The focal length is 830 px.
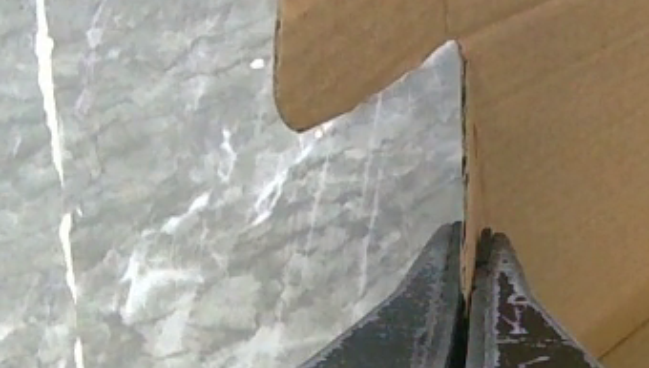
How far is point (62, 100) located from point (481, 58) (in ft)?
0.667

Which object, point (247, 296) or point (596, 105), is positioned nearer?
point (596, 105)

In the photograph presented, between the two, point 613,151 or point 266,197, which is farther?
point 266,197

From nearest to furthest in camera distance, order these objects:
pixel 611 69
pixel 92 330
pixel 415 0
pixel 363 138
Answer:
pixel 415 0, pixel 611 69, pixel 92 330, pixel 363 138

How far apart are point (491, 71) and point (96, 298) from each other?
0.178m

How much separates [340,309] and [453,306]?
17.1 centimetres

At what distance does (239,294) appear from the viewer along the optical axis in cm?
27.6

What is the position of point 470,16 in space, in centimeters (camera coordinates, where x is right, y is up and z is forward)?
(2.3, 2.7, 13.0)

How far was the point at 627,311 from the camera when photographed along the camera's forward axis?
8.99 inches

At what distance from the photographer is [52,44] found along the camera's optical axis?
314 millimetres

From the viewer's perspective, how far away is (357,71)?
0.394 feet

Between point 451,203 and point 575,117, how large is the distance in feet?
0.419

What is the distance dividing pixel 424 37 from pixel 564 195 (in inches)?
2.55

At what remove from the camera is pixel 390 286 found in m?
0.275

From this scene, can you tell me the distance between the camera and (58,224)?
0.288 metres

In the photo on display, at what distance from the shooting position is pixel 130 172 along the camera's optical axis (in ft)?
0.964

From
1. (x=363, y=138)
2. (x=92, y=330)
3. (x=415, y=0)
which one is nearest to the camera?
(x=415, y=0)

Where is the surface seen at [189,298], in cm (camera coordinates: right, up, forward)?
(-4.0, -3.6, 27.7)

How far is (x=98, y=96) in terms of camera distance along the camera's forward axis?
305mm

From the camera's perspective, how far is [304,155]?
0.967 feet

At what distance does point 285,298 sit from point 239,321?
1.5 centimetres

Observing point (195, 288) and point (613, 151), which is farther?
point (195, 288)

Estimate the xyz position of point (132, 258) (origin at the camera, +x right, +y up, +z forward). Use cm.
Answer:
(-5.8, -2.3, 28.3)
